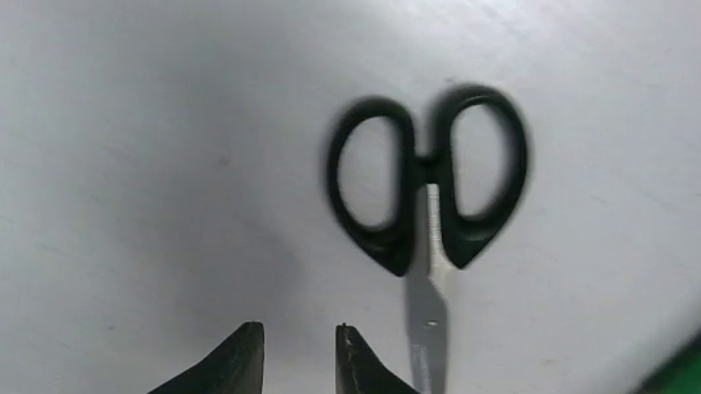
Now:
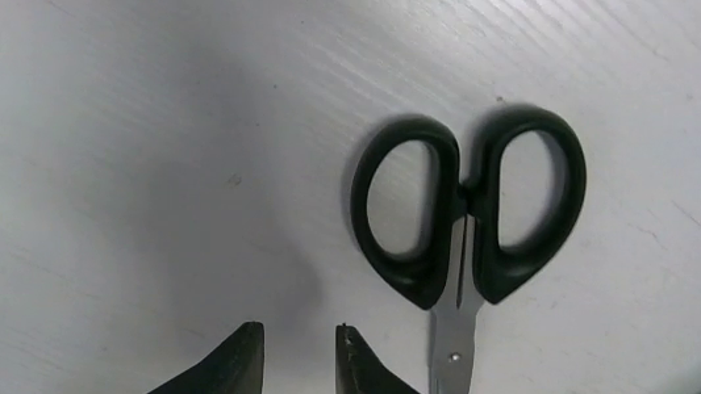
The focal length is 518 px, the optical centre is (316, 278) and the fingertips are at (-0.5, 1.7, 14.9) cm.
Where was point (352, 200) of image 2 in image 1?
[325, 175]
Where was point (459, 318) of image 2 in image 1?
[431, 284]
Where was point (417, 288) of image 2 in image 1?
[389, 254]
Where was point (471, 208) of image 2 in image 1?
[431, 176]
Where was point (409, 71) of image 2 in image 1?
[369, 57]
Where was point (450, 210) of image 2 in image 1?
[412, 180]
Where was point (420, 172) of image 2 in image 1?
[385, 148]
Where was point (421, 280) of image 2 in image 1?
[393, 247]
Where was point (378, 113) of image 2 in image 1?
[344, 95]
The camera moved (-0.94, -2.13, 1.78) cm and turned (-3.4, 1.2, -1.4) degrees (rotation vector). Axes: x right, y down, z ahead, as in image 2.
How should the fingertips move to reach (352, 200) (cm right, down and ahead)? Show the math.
Same point in image 1: (325, 175)
Lens distortion: small
Without the rotation = (325, 175) rotated by (3.4, -1.2, 1.4) degrees = (317, 143)
Shift in y = 143 − 200 = -57 px
Pixels from centre = 143 − 278 = -135 px
Depth = (focal length × move down − pixels from centre × move ahead) ÷ shift = (518 × (-2.13) − (-135) × 1.78) ÷ (-57) = (-1103.34 − (-240.3)) ÷ (-57) = -863.04 ÷ (-57) = 15.1 cm
Right of the camera = (x − centre x) × depth ÷ focal length = (352 − 316) × 15.1 ÷ 518 = 1.0 cm
Down from the camera = (y − centre y) × depth ÷ focal length = (200 − 278) × 15.1 ÷ 518 = -2.3 cm
From the fingertips = (right, down, depth) − fingertips = (1.0, -2.3, 15.1) − (-0.5, 1.7, 14.9) = (1.5, -4.0, 0.2) cm
Between the fingers? no
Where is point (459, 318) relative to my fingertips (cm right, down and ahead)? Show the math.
Same point in image 1: (431, 284)
Lens distortion: small
Without the rotation = (431, 284) rotated by (3.4, -1.2, 1.4) degrees = (420, 256)
Shift in y = 256 − 318 = -62 px
Pixels from centre = 256 − 278 = -22 px
Depth = (focal length × move down − pixels from centre × move ahead) ÷ shift = (518 × (-2.13) − (-22) × 1.78) ÷ (-62) = (-1103.34 − (-39.16)) ÷ (-62) = -1064.18 ÷ (-62) = 17.2 cm
Right of the camera = (x − centre x) × depth ÷ focal length = (459 − 316) × 17.2 ÷ 518 = 4.7 cm
Down from the camera = (y − centre y) × depth ÷ focal length = (318 − 278) × 17.2 ÷ 518 = 1.3 cm
From the fingertips = (right, down, depth) − fingertips = (4.7, 1.3, 17.2) − (-0.5, 1.7, 14.9) = (5.2, -0.4, 2.3) cm
Between the fingers? no
